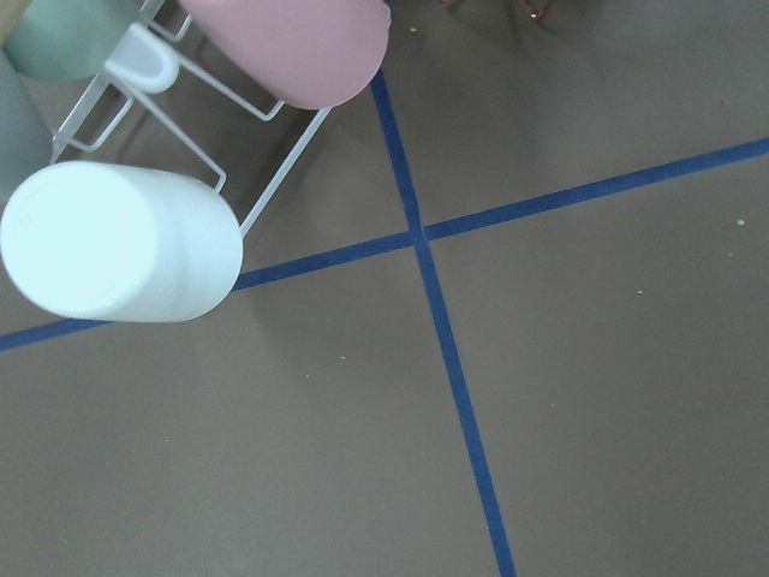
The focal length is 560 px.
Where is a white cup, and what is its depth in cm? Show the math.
Location: (105, 241)
Opposite edges: (114, 320), (128, 166)
Span in the image = √((128 - 114)² + (320 - 166)²) = 155 px
Actual span ≈ 5.7 cm
Depth = focal length × actual span / span in the image = 560 × 5.7 / 155 = 20.6 cm
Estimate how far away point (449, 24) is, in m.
0.348
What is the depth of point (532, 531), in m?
0.354
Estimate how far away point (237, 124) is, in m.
0.353
